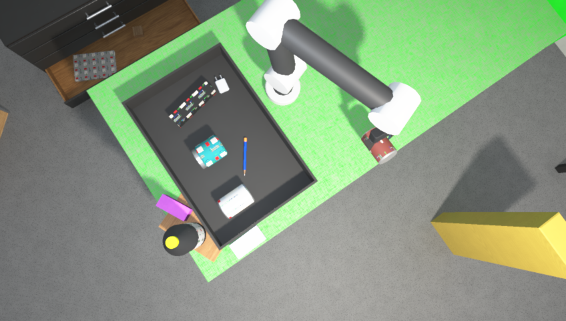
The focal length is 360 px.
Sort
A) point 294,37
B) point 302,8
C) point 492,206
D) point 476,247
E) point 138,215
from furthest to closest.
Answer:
point 492,206 → point 138,215 → point 476,247 → point 302,8 → point 294,37

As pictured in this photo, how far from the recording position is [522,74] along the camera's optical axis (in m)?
2.356

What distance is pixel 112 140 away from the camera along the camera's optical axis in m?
2.124

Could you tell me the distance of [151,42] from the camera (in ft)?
6.955

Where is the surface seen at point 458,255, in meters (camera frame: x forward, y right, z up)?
(2.156, 1.059, -0.575)

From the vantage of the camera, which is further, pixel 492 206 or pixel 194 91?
pixel 492 206

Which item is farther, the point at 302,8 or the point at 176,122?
the point at 302,8

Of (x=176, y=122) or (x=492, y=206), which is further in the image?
(x=492, y=206)

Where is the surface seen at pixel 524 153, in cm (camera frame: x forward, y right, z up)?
(227.7, 154.4, 4.5)

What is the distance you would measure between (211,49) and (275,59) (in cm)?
33.1

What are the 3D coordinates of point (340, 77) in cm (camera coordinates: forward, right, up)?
(93.2, 14.9, 21.5)

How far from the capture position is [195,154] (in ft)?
3.928

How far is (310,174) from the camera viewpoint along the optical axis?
122.3cm

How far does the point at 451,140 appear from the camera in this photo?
2.258 metres

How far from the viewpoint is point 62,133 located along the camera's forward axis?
2111mm

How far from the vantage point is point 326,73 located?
941mm

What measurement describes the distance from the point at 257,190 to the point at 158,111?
0.457m

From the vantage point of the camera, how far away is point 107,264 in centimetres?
202.2

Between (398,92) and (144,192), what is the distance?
64.72 inches

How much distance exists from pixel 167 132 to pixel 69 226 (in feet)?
3.943

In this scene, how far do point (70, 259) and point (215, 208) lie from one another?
4.218 feet

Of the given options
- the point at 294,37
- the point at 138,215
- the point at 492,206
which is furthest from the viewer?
the point at 492,206

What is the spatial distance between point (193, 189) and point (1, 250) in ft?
4.981
